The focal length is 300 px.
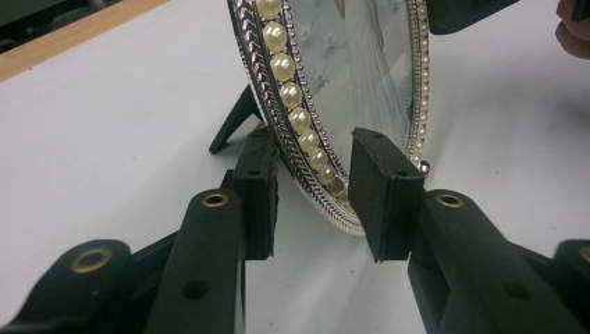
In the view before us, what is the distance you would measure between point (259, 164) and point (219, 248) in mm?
30

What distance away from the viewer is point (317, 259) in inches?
6.05

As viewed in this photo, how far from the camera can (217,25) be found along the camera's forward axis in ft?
1.055

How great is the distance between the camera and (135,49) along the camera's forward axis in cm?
29.0

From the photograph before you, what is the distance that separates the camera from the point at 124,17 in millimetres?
361

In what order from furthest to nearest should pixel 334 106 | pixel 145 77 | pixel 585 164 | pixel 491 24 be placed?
pixel 491 24 → pixel 145 77 → pixel 585 164 → pixel 334 106

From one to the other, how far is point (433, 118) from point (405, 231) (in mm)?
167

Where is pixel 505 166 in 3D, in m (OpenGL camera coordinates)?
(0.137, 0.000, -0.193)

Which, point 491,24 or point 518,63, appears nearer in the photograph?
point 518,63

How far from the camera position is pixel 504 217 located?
0.168 m

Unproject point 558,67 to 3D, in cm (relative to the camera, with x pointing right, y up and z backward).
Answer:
(23.5, 8.8, -26.5)

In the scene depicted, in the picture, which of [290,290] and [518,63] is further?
[518,63]

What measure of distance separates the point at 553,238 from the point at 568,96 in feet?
0.482

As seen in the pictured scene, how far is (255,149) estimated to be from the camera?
0.094 meters

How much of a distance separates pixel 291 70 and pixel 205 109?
160 mm

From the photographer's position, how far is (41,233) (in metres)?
0.163

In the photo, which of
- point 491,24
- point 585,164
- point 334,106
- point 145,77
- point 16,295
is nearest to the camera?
point 334,106

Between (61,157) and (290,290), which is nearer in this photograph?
(290,290)

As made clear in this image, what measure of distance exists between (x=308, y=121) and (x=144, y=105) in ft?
0.625

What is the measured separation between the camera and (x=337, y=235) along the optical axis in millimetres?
162

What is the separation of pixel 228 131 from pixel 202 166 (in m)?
0.029

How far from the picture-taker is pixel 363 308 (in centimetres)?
13.8

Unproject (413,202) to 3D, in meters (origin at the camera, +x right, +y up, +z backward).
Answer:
(0.032, -0.009, -0.079)
